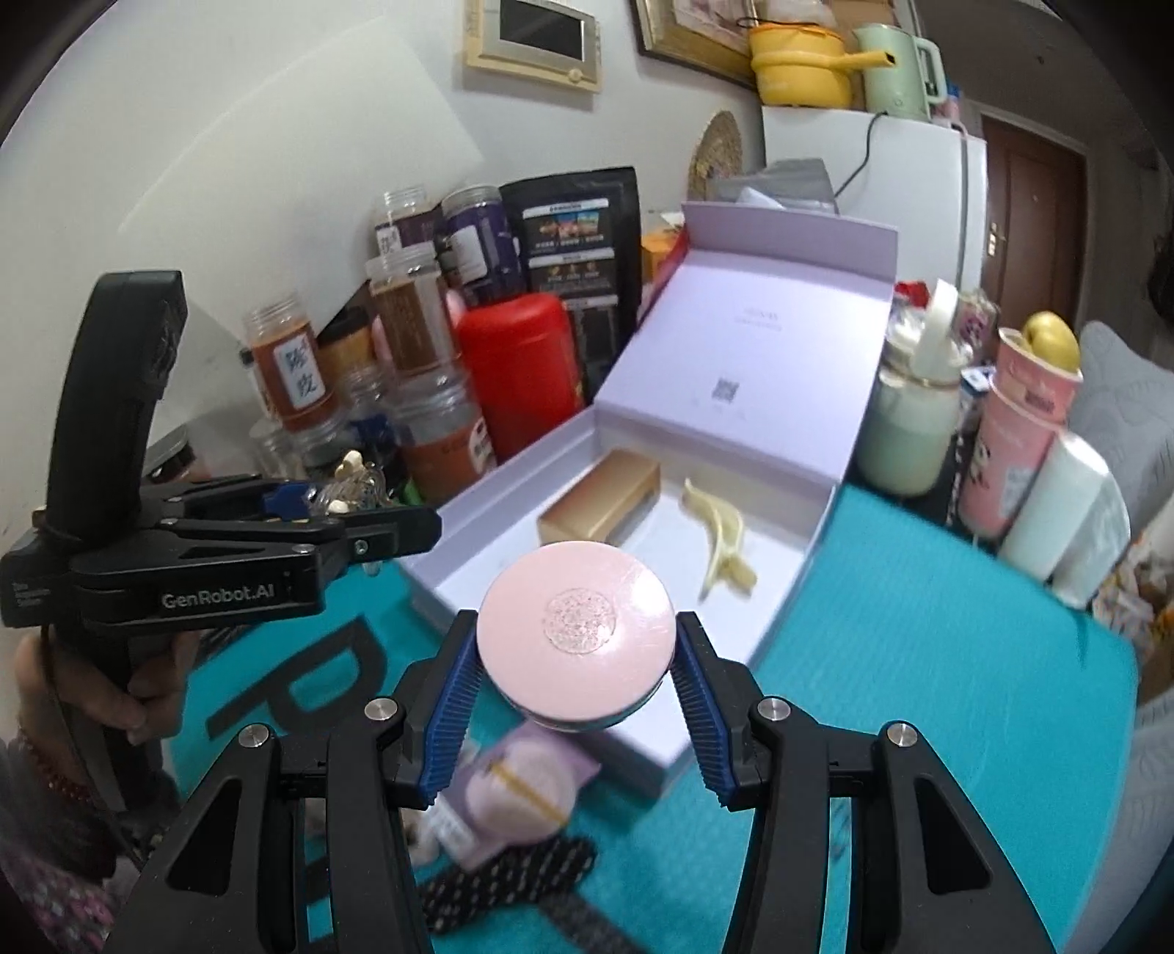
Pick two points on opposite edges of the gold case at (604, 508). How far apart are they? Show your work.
Real size: about 5.1 cm
Endpoints: (579, 481), (625, 531)
Size in pixels = sqrt((625 - 579)^2 + (531 - 481)^2) = 68 px
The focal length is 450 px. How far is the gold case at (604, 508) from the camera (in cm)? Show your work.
Depth = focal length * real size / size in pixels = 450 * 5.1 / 68 = 33.8 cm
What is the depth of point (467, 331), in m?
0.355
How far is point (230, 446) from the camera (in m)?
0.384
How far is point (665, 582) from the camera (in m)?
0.304
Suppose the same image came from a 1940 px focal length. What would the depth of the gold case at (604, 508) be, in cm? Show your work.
Depth = focal length * real size / size in pixels = 1940 * 5.1 / 68 = 145.5 cm
